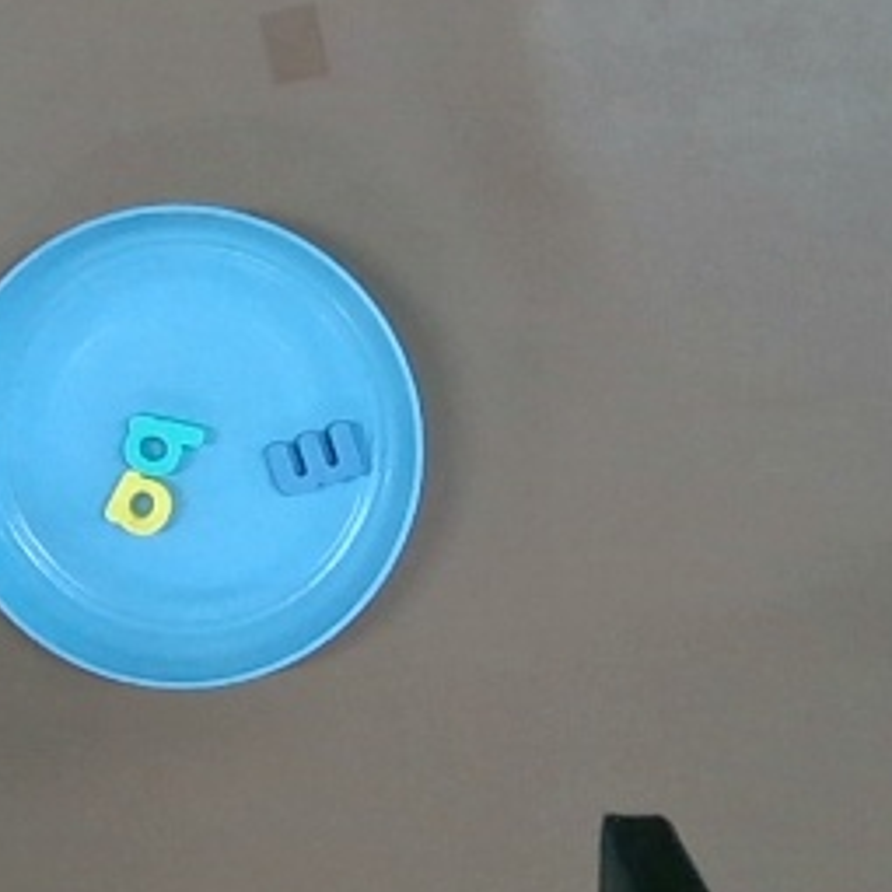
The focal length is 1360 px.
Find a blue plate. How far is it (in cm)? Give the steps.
Pixel: (19, 529)
Edges: (180, 208), (180, 687)
Apparent size = 687 − 208 = 479 px
Physical size ≈ 19.8 cm
Depth = focal length × physical size ÷ apparent size = 1360 × 19.8 ÷ 479 = 56.2 cm
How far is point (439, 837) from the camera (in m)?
0.58
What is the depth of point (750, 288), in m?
0.56
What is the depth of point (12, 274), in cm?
54.3
